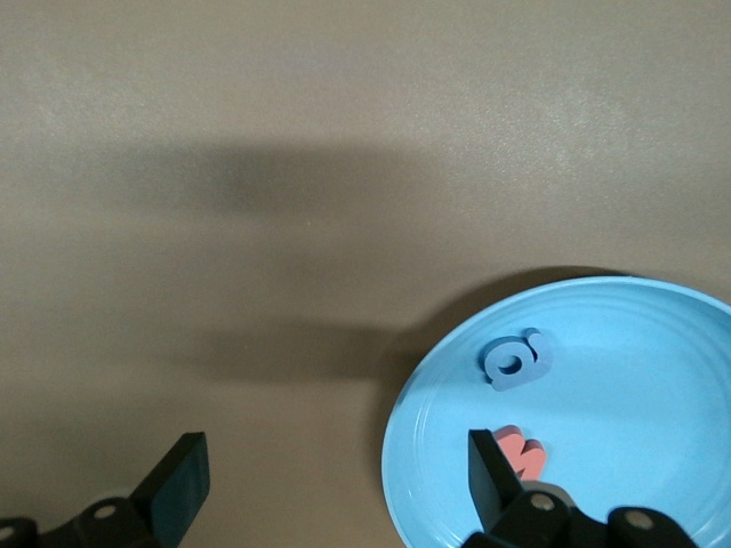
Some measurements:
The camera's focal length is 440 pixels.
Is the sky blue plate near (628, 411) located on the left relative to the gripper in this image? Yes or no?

no

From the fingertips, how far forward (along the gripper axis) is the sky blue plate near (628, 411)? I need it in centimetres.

5.3

